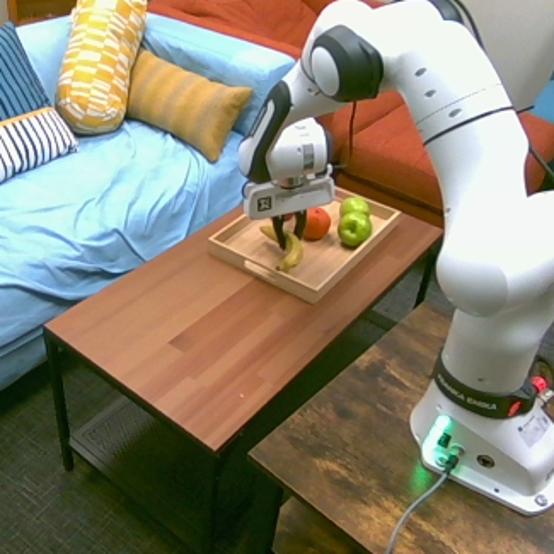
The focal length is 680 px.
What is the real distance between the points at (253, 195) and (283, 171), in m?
0.16
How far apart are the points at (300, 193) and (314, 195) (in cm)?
3.3
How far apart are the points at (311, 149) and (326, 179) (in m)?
0.19
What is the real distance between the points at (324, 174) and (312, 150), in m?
0.17
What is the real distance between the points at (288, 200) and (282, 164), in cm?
20.1
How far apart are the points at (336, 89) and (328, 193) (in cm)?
41.9
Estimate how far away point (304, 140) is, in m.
1.26
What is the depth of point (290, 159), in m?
1.25
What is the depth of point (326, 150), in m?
1.27
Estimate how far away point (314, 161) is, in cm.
127.2
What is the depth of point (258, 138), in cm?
122.7
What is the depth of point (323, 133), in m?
1.27
